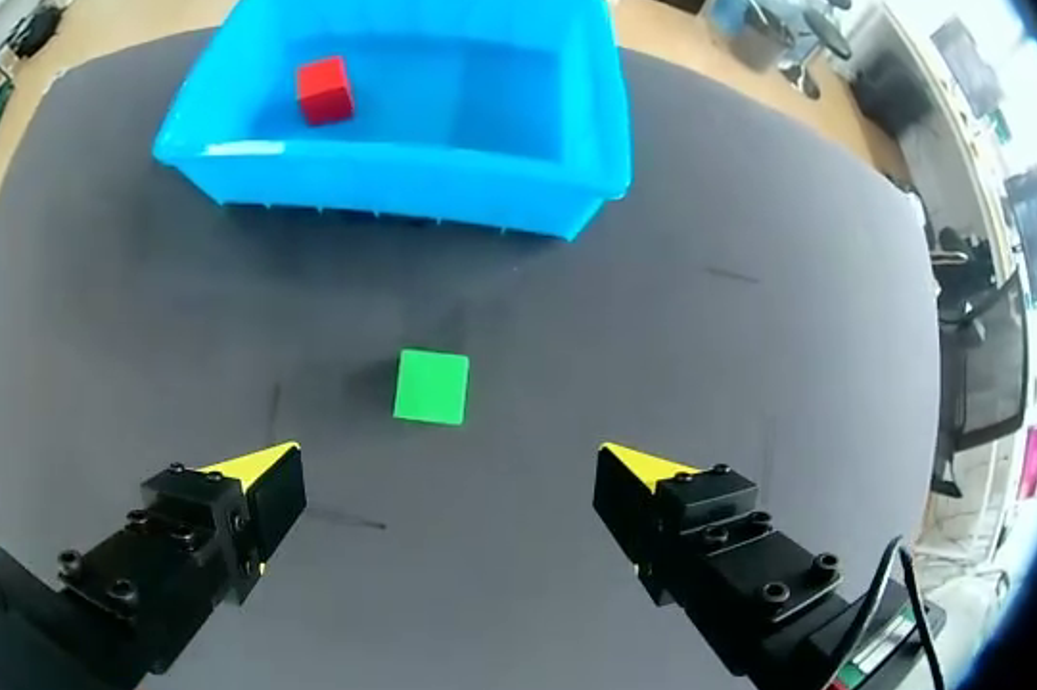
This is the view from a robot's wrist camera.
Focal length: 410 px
The range from the camera to the green cube seen at (430, 384) is 17.2cm.
The span of the green cube seen at (430, 384) from edge to edge is 3.0cm.
From where the picture was taken, the box is about 17.5cm away.
In this image, the depth of the red cube seen at (324, 87) is roughly 20.0cm.
The red cube seen at (324, 87) and the box seen at (388, 181) sit about 8.8cm from each other.
